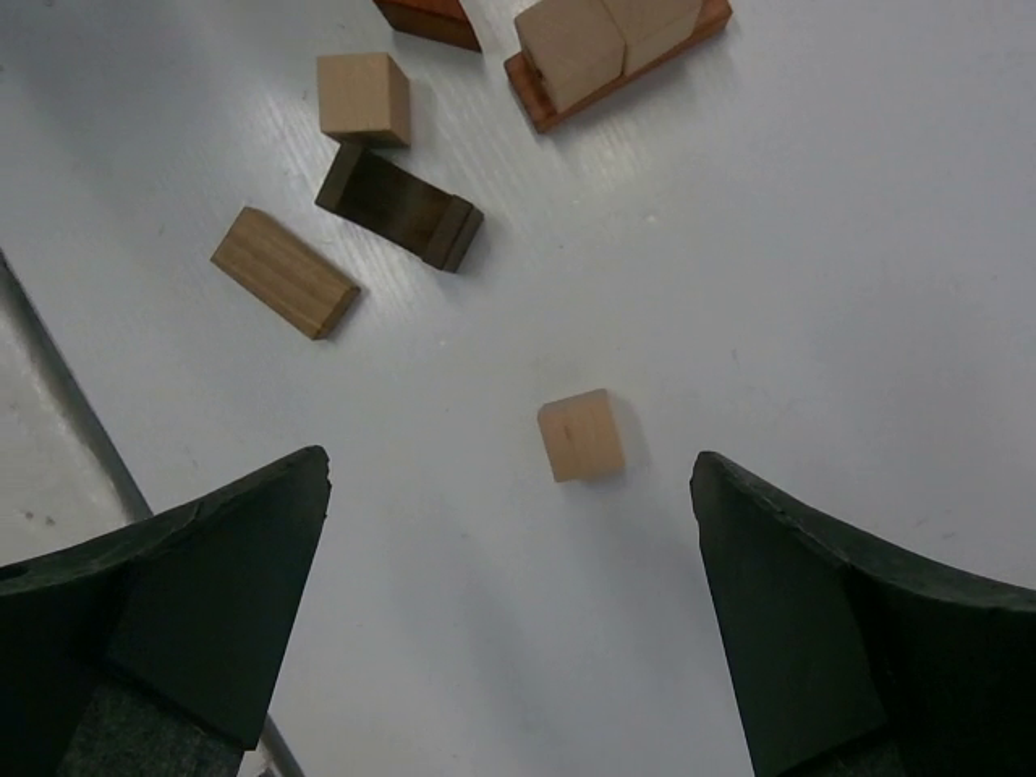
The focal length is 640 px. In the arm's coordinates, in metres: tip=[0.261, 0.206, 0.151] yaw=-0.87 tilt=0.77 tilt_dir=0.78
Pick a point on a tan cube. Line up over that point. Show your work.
Tan cube: pixel (577, 424)
Going straight down, the gripper lands at: (548, 393)
Gap right in the image ~ 0.014 m
Gap up in the image ~ -0.009 m
Image right, in the arm's axes = (cos(yaw), sin(yaw)) = (cos(-0.87), sin(-0.87)) = (0.645, -0.764)
Image up, in the arm's axes = (-sin(yaw), cos(yaw)) = (0.764, 0.645)
Move = gap right * image right + gap up * image up = 0.014 * (0.645, -0.764) + (-0.009) * (0.764, 0.645) = (0.002, -0.017) m
Target = tip + move = (0.261, 0.206) + (0.002, -0.017) = (0.263, 0.189) m
Distance to move = sqrt(0.002**2 + (-0.017)**2) = 0.017 m
Already lined up (within 0.02 m)? 0.017 < 0.02, so yes
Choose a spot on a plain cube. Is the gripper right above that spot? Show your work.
Plain cube: pixel (365, 89)
Going straight down, the gripper lands at: (548, 393)
Gap right in the image ~ -0.070 m
Gap up in the image ~ 0.125 m
Image right, in the arm's axes = (cos(yaw), sin(yaw)) = (cos(-0.87), sin(-0.87)) = (0.645, -0.764)
Image up, in the arm's axes = (-sin(yaw), cos(yaw)) = (0.764, 0.645)
Move = gap right * image right + gap up * image up = -0.070 * (0.645, -0.764) + 0.125 * (0.764, 0.645) = (0.050, 0.134) m
Target = tip + move = (0.261, 0.206) + (0.050, 0.134) = (0.311, 0.340) m
Distance to move = sqrt(0.050**2 + 0.134**2) = 0.143 m
Lined up (within 0.02 m)? 0.143 >= 0.02, so no
